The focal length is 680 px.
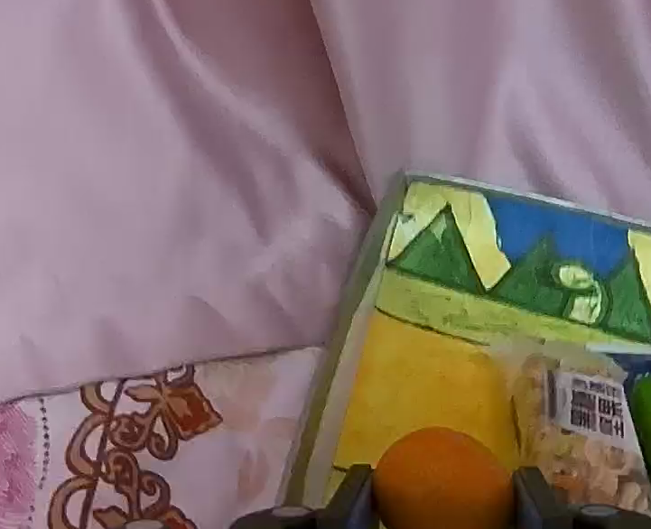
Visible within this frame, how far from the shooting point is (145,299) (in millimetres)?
267

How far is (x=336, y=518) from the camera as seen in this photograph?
106mm

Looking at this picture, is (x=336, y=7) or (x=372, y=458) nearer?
(x=372, y=458)

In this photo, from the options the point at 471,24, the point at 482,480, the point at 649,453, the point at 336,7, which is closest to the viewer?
the point at 482,480

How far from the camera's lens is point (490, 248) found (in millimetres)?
321

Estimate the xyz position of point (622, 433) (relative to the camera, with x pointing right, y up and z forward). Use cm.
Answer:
(9.3, -5.3, 19.1)

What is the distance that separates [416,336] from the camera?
0.273m

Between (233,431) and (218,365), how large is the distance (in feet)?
0.103

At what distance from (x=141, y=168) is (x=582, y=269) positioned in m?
0.219

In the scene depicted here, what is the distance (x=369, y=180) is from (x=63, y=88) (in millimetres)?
158

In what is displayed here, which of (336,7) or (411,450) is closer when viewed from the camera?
(411,450)

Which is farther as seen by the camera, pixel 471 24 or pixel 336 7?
pixel 471 24

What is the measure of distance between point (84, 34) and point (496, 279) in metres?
0.235

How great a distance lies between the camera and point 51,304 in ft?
0.832

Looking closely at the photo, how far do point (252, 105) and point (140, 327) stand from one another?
0.132 m

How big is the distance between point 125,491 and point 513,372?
0.466 ft

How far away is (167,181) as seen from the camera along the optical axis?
307 mm

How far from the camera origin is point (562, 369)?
219 millimetres

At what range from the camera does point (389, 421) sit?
0.232 m

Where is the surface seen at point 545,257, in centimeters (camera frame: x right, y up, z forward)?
(10.8, 0.4, 31.7)

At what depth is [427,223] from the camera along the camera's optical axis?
0.327 meters

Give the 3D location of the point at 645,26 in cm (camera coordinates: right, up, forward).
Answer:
(16.5, 13.2, 31.3)

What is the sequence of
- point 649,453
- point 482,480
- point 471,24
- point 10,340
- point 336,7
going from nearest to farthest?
1. point 482,480
2. point 649,453
3. point 10,340
4. point 336,7
5. point 471,24
